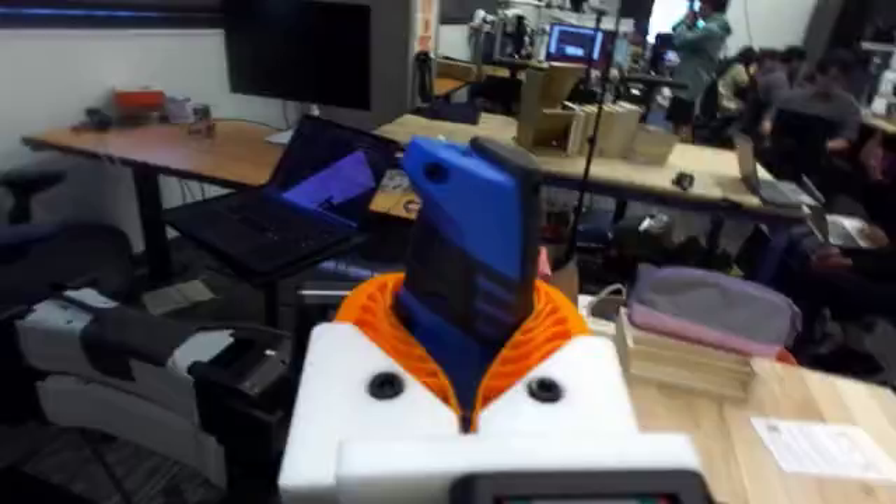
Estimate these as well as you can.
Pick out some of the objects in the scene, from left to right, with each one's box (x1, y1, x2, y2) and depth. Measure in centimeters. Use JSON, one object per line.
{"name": "orange box", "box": [113, 88, 165, 111], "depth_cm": 181.2}
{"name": "black laptop", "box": [165, 116, 402, 274], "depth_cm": 107.4}
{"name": "black monitor", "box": [223, 0, 372, 111], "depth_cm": 176.4}
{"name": "black office chair", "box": [469, 76, 522, 116], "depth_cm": 397.1}
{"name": "wooden box", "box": [515, 63, 584, 150], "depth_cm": 209.1}
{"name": "black monitor", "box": [546, 22, 606, 69], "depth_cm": 453.2}
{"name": "wooden box", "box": [595, 102, 641, 158], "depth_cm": 215.2}
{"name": "wooden box", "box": [615, 308, 755, 400], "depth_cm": 74.0}
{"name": "purple mesh pouch", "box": [627, 265, 801, 358], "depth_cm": 73.4}
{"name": "wooden box", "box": [627, 125, 679, 165], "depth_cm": 217.3}
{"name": "white paper sheet", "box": [752, 417, 896, 482], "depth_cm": 67.1}

